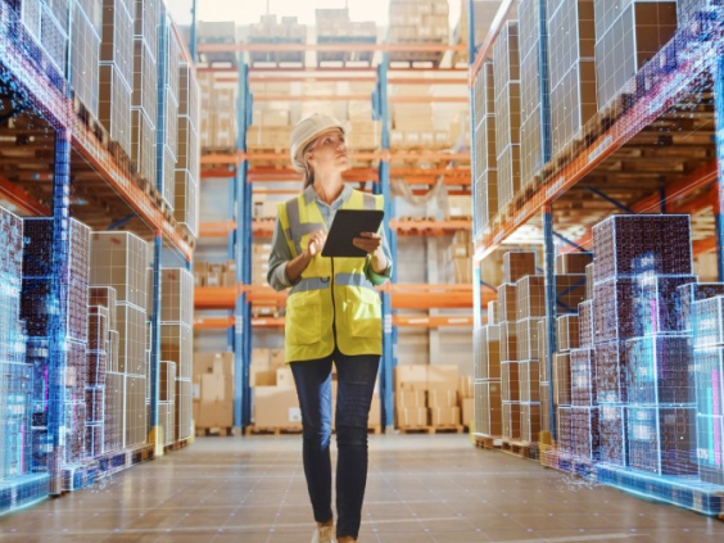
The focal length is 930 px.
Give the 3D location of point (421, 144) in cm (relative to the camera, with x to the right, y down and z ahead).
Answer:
(121, -260, 1926)

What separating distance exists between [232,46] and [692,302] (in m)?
15.0

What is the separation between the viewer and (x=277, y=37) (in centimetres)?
1991

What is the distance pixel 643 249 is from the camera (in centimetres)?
747

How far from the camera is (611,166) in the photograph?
9080mm

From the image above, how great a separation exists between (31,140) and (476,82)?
26.5ft

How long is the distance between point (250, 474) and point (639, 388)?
357cm

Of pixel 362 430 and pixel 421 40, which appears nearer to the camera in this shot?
pixel 362 430

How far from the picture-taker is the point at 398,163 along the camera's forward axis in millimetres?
19921

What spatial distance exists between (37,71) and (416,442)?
31.9ft

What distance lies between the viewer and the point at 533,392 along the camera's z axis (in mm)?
10583

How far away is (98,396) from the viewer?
8461 mm

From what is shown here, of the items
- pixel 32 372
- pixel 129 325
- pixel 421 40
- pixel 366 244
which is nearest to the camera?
pixel 366 244

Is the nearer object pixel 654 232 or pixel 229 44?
pixel 654 232

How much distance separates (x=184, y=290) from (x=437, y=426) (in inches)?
269

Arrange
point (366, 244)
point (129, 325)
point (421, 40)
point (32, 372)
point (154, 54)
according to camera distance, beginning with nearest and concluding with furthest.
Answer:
point (366, 244) < point (32, 372) < point (129, 325) < point (154, 54) < point (421, 40)

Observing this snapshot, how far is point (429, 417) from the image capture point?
18230mm

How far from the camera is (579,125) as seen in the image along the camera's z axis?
28.8 ft

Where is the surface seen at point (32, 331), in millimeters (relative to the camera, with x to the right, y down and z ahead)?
(-2595, 476, 7214)

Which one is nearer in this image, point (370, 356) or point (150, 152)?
point (370, 356)

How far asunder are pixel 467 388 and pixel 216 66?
949 centimetres

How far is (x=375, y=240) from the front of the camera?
366 centimetres

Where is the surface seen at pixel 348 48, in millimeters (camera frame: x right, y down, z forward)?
(-291, -4700, 19682)
